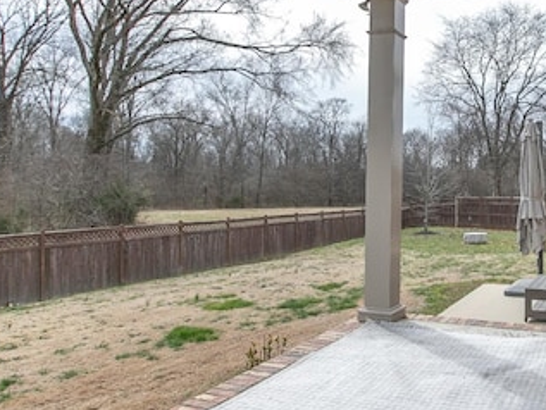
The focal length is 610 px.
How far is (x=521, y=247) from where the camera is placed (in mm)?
7204

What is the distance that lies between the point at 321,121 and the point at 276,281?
11.9m

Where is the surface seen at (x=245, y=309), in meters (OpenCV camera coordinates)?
(-0.35, 1.43, 8.86)

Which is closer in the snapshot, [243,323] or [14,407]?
[14,407]

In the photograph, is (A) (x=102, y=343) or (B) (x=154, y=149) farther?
(B) (x=154, y=149)

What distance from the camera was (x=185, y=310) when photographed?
29.7 ft

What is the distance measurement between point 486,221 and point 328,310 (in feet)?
44.8

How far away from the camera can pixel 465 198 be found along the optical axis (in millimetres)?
20617

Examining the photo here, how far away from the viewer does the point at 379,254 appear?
5338 millimetres

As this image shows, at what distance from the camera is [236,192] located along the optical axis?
2046 cm

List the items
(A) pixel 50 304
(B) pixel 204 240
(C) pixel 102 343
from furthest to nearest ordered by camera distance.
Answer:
(B) pixel 204 240
(A) pixel 50 304
(C) pixel 102 343

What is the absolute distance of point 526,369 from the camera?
3993 mm

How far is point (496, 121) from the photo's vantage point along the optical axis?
77.3 ft

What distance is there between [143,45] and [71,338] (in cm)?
964

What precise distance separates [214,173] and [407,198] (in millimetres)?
6914

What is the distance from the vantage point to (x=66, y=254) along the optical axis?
10722 mm

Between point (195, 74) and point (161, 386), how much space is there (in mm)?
11578

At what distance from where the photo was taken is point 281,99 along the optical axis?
17220 mm

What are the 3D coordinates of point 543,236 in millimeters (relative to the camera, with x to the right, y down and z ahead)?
(3310, 403, 7205)

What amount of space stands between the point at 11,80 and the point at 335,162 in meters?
11.9

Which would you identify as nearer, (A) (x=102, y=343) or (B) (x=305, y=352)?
(B) (x=305, y=352)

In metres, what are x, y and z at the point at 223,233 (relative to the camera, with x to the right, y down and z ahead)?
(-1.01, 0.58, 13.41)

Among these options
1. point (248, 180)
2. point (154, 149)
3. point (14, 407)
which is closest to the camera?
point (14, 407)
